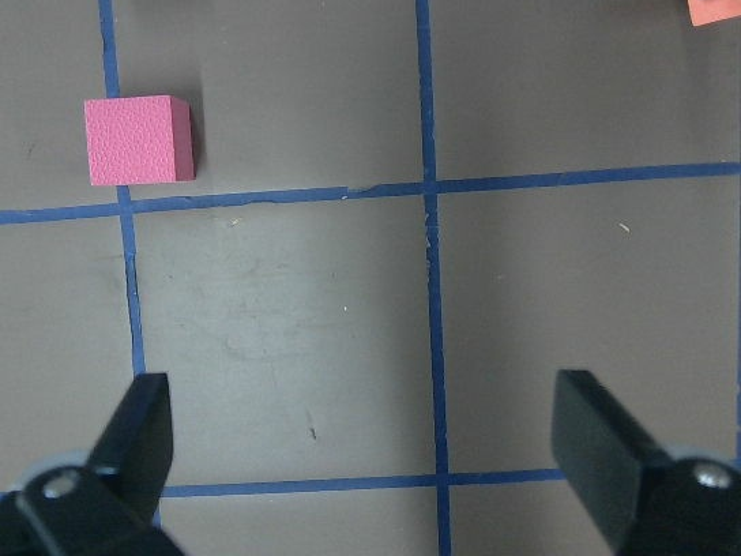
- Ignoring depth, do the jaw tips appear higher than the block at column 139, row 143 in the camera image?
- No.
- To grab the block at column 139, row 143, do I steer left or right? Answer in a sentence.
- That's left.
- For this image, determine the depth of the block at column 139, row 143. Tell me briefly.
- Roughly 43.4 centimetres from the viewpoint.
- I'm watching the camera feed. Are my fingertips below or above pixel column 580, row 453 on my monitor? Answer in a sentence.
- In the picture, the fingertips are above pixel column 580, row 453.
